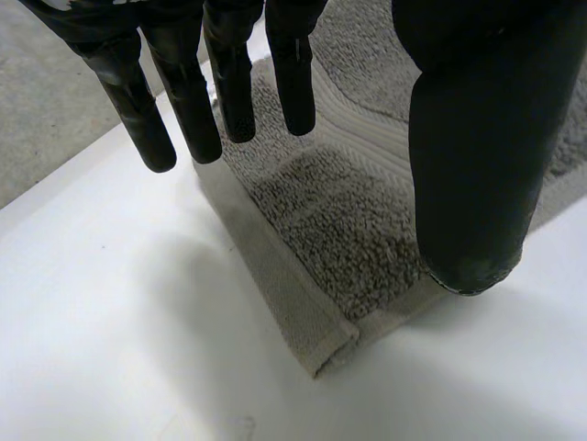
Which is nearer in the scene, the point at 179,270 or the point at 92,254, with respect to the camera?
the point at 179,270

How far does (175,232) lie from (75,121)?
45.0 centimetres

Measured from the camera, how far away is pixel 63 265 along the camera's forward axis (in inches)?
10.18

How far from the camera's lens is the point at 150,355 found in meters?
0.153

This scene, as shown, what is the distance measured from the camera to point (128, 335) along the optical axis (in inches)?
6.64

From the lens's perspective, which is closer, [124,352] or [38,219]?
[124,352]

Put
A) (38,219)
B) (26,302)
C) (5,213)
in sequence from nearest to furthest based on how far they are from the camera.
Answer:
(26,302) → (38,219) → (5,213)

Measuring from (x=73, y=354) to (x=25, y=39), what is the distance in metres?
0.517

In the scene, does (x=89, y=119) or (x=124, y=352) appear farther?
(x=89, y=119)

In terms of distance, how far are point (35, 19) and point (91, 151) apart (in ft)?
0.622

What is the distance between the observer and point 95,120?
56.6 cm

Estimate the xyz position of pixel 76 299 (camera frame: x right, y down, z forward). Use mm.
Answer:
(-131, 45, 215)

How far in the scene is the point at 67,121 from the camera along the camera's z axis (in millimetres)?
541

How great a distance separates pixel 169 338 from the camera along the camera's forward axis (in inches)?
6.15

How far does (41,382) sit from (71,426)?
43mm

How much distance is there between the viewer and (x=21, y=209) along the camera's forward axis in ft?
1.440

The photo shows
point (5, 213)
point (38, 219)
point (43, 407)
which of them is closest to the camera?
point (43, 407)

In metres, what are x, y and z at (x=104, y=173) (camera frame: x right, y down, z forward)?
(-0.203, -0.054, 0.383)

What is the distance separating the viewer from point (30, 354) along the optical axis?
0.193 meters

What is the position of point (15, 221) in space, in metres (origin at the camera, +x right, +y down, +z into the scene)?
(-0.320, -0.002, 0.409)

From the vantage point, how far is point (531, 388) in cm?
10.3

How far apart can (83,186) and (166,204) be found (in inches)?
7.45

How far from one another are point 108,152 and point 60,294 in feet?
0.911
